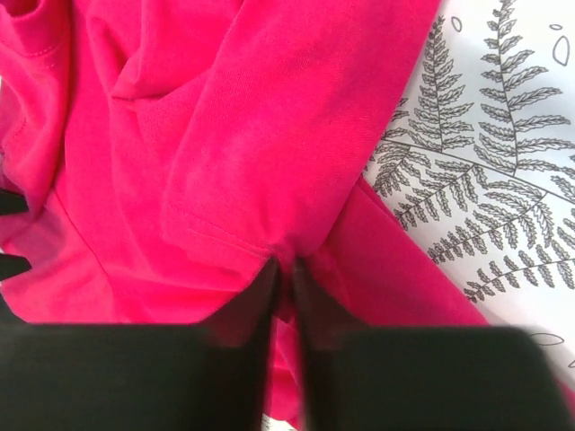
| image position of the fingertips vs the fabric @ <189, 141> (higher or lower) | lower |
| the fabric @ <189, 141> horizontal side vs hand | left |
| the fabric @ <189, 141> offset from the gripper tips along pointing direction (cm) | 3 |
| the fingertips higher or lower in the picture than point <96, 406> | higher |
